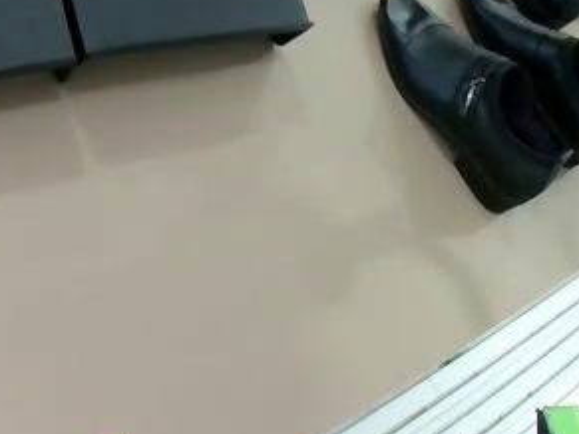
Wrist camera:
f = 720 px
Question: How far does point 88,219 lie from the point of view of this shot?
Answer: Depth: 53.0 cm.

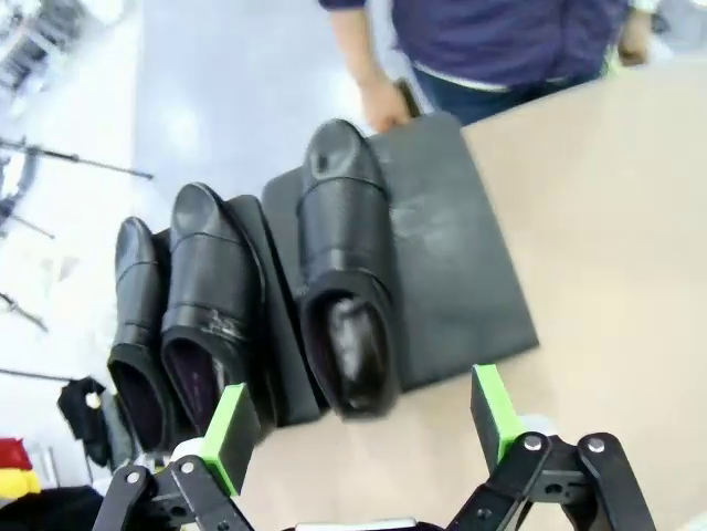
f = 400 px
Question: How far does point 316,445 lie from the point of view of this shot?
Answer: Depth: 44.4 cm.

